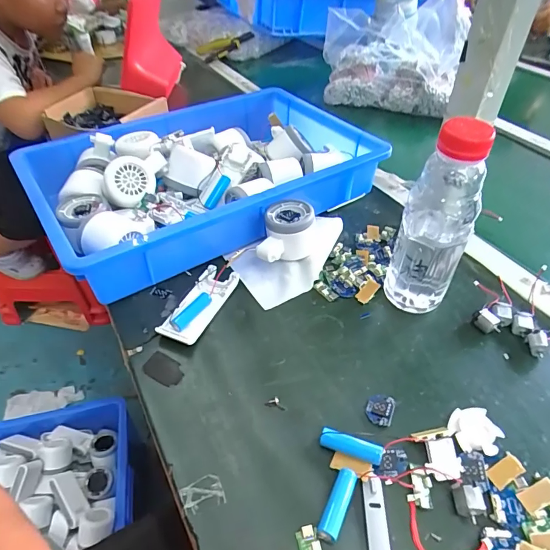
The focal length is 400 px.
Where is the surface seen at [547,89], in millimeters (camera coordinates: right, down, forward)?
(952, -647, 1386)

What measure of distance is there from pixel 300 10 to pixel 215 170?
0.751 m

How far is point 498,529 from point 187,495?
227mm

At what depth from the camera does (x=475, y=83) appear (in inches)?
16.20

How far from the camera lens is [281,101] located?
0.686m

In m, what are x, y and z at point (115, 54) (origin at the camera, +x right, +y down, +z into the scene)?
(-0.404, -0.560, 1.029)

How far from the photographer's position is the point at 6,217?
2.931ft

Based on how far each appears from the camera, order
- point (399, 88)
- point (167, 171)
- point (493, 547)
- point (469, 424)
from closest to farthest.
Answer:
point (493, 547) → point (469, 424) → point (167, 171) → point (399, 88)

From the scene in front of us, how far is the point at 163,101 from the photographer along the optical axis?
0.727 m

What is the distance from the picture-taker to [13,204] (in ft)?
2.812

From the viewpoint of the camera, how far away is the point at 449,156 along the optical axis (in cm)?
32.3

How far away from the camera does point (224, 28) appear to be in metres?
1.177

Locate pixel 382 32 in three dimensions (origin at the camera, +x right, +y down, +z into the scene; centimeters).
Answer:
(21.5, -48.3, 79.8)

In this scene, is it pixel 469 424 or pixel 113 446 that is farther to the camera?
pixel 113 446

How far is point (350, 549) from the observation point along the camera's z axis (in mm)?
276

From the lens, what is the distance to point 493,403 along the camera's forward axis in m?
0.360

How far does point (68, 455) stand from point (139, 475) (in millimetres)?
239

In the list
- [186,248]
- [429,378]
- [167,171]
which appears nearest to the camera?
[429,378]

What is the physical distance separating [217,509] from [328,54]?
34.72 inches

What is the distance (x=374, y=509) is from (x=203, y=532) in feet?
0.410

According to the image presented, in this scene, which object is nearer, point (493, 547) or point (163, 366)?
point (493, 547)

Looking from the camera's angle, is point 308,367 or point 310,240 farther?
point 310,240

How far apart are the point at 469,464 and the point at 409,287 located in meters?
0.172
